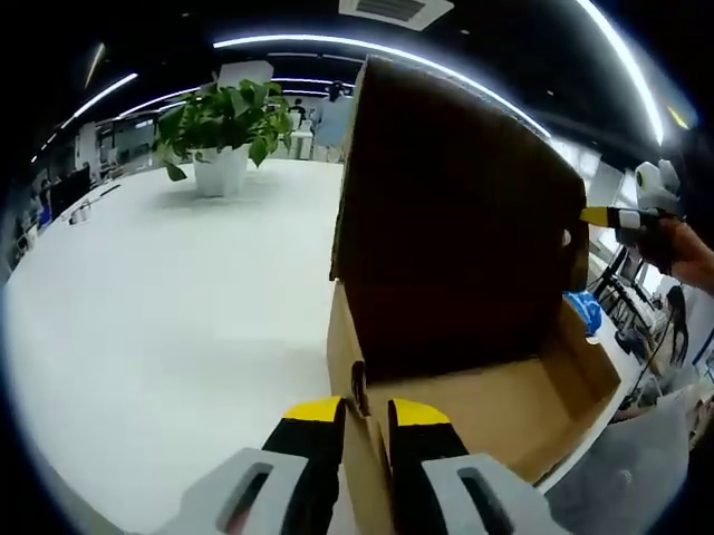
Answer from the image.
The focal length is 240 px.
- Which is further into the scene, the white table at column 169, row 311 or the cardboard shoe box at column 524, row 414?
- The white table, it's more distant.
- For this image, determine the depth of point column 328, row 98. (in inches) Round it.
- About 75 in.
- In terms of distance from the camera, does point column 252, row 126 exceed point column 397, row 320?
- yes
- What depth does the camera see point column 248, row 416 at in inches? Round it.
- Somewhere near 6 in.
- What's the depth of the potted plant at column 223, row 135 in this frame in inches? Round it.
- The camera is 13 in from the potted plant at column 223, row 135.
